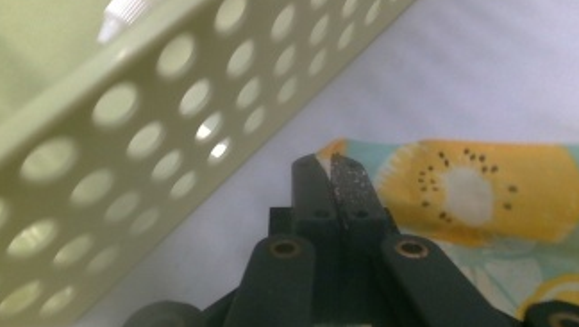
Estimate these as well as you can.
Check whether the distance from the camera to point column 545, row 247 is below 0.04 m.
no
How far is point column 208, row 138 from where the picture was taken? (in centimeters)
10.8 cm
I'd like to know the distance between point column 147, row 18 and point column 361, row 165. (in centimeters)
6.4 cm
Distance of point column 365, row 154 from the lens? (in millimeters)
119 mm
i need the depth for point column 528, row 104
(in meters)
0.146 m
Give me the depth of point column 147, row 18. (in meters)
0.066 m
